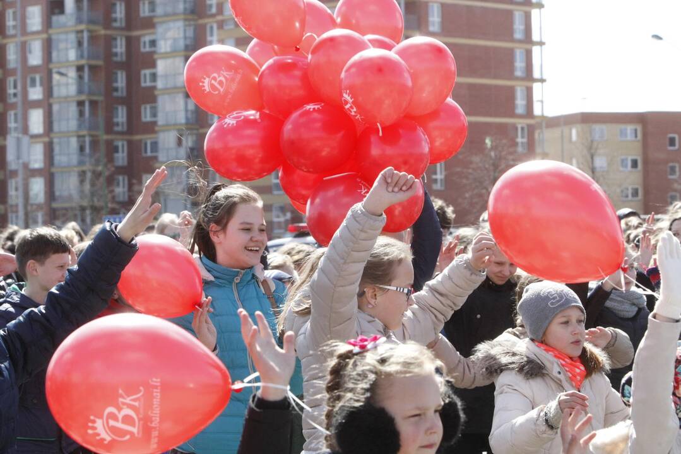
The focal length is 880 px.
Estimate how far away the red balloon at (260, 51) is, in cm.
511.3
